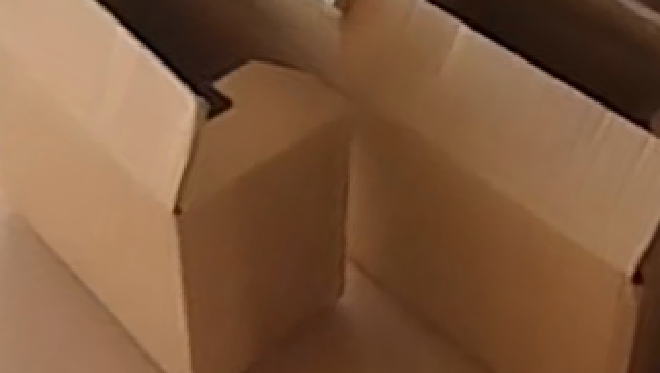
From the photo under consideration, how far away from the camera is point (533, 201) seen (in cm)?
66.4

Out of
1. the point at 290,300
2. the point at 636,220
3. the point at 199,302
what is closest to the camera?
the point at 636,220

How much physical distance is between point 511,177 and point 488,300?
108 millimetres

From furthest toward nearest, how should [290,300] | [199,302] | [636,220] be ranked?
1. [290,300]
2. [199,302]
3. [636,220]

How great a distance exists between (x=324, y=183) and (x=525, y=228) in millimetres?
124

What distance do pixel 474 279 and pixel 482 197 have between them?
0.250 feet

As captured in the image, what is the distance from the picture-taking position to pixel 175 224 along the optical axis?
2.136 ft

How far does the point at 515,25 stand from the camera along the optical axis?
0.803 m

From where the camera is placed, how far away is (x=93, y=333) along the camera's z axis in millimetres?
828

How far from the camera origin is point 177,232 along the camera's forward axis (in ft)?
2.149

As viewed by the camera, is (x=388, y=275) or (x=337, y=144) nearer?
(x=337, y=144)

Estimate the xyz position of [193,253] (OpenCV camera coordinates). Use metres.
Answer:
(-0.073, 0.036, 0.672)

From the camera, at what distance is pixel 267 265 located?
0.738 meters

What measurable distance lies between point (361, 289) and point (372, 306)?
0.52 inches

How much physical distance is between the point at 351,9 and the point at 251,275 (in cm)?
16.3

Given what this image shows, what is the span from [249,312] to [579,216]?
0.212m

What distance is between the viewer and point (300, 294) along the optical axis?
781 mm

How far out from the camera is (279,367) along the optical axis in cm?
80.7

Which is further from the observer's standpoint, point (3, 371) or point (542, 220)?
point (3, 371)

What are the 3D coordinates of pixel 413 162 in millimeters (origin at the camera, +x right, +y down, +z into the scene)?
(48, -14, 738)

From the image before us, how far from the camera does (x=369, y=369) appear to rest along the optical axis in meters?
0.801

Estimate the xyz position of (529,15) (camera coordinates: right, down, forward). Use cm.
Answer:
(12.6, -10.8, 80.1)
